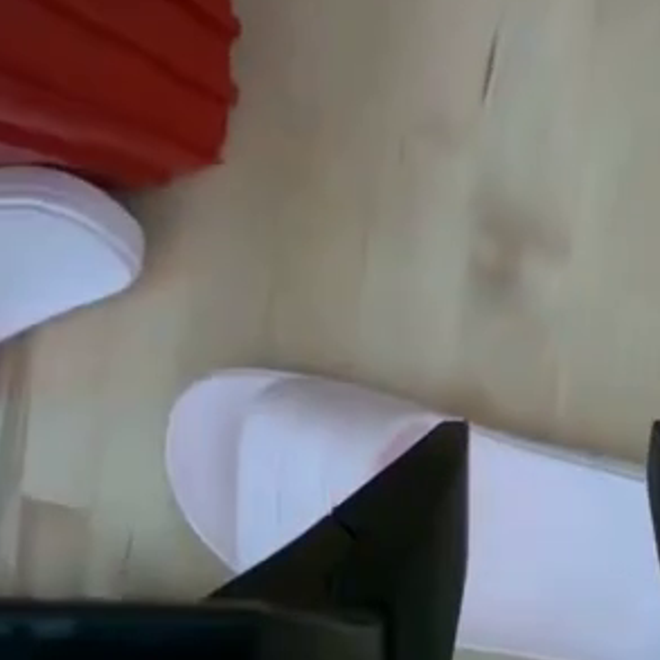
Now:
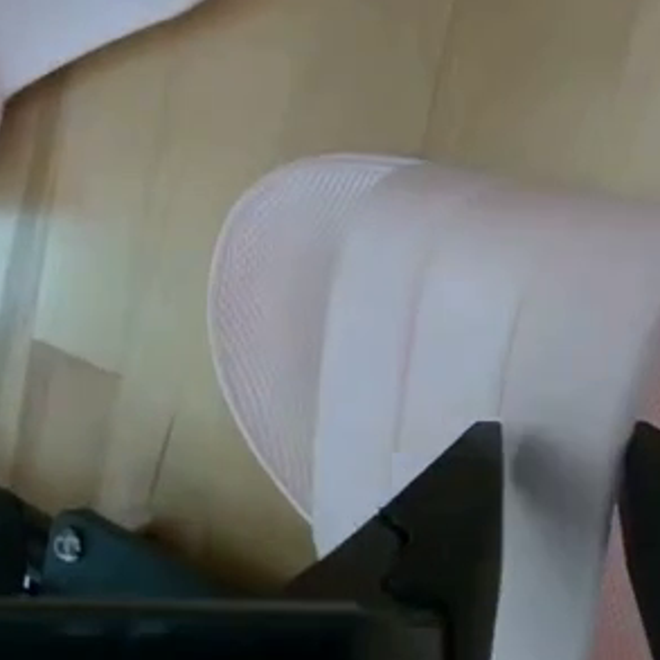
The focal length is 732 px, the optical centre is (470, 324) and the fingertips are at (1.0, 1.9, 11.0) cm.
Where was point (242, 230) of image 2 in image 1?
[183, 415]
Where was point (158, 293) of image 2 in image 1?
[113, 458]
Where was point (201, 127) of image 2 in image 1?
[131, 354]
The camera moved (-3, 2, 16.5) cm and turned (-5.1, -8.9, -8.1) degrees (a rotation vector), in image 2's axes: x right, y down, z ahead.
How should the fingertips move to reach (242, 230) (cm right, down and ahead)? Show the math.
Same point in image 1: (183, 415)
Lens distortion: small
Without the rotation = (183, 415) rotated by (5.1, 8.9, 8.1) degrees = (304, 315)
Disparity in y = 315 - 230 = 85 px
Pixels from centre = 315 - 324 = -9 px
Depth = (focal length * move down - pixels from centre * move ahead) / disparity = (732 * 2 - (-9) * 16.5) / 85 = (1464 - (-148.5)) / 85 = 1612.5 / 85 = 19.0 cm
Right of the camera = (x - centre x) * depth / focal length = (242 - 470) * 19.0 / 732 = -5.9 cm
Down from the camera = (y - centre y) * depth / focal length = (230 - 324) * 19.0 / 732 = -2.4 cm
From the fingertips = (right, down, depth) - fingertips = (-5.9, -2.4, 19.0) - (1.0, 1.9, 11.0) = (-6.9, -4.3, 8.0) cm
Between the fingers? no
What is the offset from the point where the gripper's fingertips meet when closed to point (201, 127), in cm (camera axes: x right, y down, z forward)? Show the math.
Same point in image 1: (131, 354)
Lens distortion: small
Without the rotation = (131, 354) rotated by (5.1, 8.9, 8.1) degrees = (263, 251)
Disparity in y = 251 - 127 = 124 px
Pixels from centre = 251 - 324 = -73 px
Depth = (focal length * move down - pixels from centre * move ahead) / disparity = (732 * 2 - (-73) * 16.5) / 124 = (1464 - (-1204.5)) / 124 = 2668.5 / 124 = 21.5 cm
Right of the camera = (x - centre x) * depth / focal length = (201 - 470) * 21.5 / 732 = -7.9 cm
Down from the camera = (y - centre y) * depth / focal length = (127 - 324) * 21.5 / 732 = -5.8 cm
From the fingertips = (right, down, depth) - fingertips = (-7.9, -5.8, 21.5) - (1.0, 1.9, 11.0) = (-8.9, -7.7, 10.5) cm
Between the fingers? no
